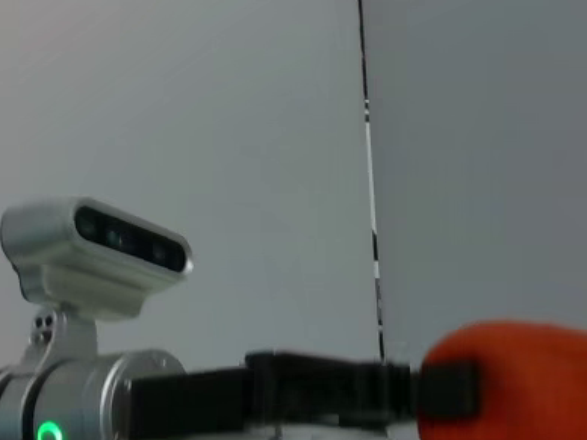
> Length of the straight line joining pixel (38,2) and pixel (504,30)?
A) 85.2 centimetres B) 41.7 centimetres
B
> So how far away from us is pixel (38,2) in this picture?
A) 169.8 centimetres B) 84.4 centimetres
B
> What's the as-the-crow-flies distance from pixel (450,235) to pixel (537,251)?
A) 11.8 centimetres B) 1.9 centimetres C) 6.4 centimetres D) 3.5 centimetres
A
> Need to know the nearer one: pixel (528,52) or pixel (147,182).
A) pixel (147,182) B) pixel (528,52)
B
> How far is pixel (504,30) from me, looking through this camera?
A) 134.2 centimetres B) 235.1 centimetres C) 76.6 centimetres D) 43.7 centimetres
C
